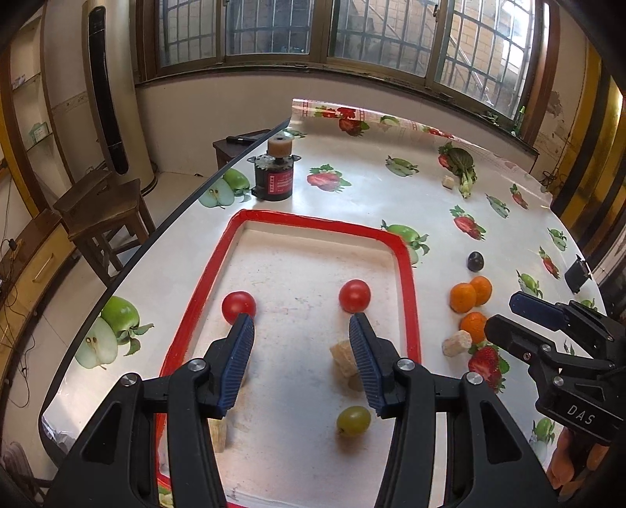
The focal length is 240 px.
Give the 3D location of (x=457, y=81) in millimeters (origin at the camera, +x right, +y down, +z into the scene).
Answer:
(918, -1021, 899)

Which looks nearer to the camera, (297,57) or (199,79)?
(297,57)

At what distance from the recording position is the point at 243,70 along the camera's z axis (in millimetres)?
1061

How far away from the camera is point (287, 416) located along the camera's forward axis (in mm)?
164

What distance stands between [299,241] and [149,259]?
0.180 meters

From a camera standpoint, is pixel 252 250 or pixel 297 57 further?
pixel 297 57

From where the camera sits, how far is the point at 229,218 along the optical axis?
31.4cm

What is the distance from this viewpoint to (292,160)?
33.0cm

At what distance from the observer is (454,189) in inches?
17.10

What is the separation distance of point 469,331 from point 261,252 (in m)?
0.251

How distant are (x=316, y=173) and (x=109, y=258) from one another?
123.4 centimetres

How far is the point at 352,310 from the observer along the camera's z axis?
22.2cm

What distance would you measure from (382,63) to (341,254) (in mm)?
1390

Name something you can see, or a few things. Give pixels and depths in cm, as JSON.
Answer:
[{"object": "wooden stool", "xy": [102, 211], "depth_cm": 73.9}, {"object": "green vegetable", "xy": [464, 166], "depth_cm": 45.9}, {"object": "small beige chunk", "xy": [448, 181], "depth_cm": 42.0}, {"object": "red-rimmed white tray", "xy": [409, 281], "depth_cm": 23.4}, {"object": "fruit-print cloth", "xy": [372, 188], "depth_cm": 39.1}, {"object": "green grape", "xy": [353, 420], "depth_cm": 14.6}]

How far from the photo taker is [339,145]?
50.2 centimetres

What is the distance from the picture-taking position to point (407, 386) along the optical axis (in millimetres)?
67

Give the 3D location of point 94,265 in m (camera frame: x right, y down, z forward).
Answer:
(-0.943, 0.043, 0.804)

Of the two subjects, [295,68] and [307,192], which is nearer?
[307,192]
